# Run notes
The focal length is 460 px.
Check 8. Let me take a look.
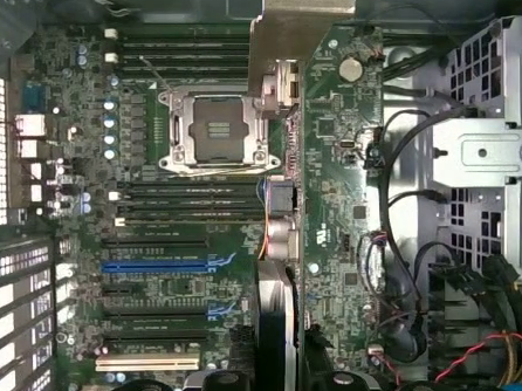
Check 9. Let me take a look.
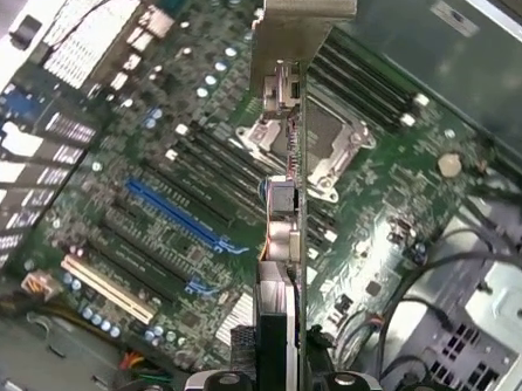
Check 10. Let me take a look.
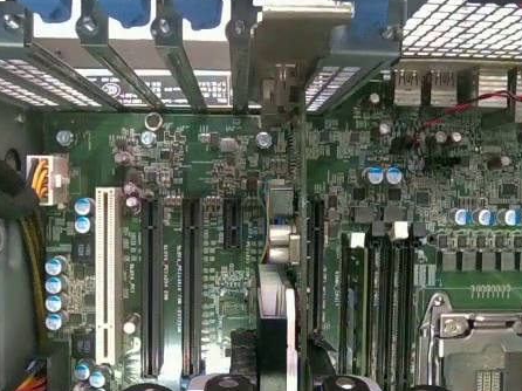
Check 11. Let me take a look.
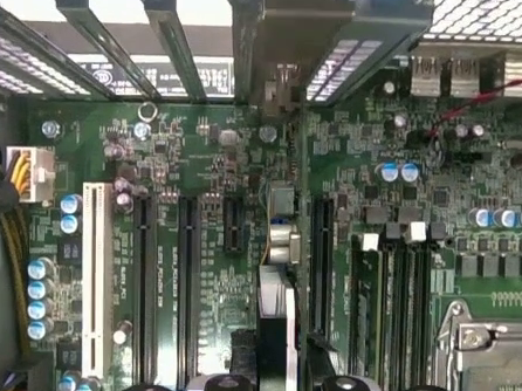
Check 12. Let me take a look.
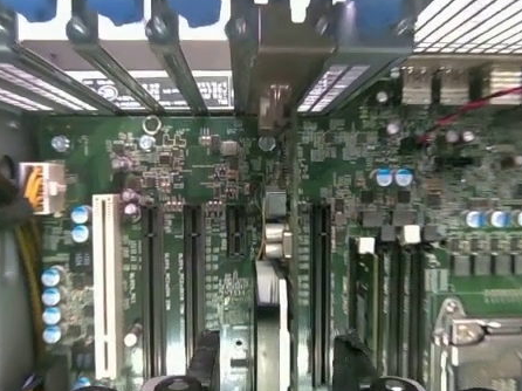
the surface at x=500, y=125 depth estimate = 0.230 m
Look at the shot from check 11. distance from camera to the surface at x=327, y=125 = 0.218 m
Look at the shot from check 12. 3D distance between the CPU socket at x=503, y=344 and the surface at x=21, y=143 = 0.256 m
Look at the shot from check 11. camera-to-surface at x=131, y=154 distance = 0.214 m
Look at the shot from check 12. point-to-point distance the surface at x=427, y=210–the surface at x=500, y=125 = 0.056 m
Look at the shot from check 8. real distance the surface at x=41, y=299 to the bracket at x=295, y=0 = 0.339 m
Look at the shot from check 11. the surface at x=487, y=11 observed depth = 0.155 m
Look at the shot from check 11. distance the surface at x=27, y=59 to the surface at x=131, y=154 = 0.072 m
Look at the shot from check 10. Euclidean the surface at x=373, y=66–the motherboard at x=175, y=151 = 0.122 m
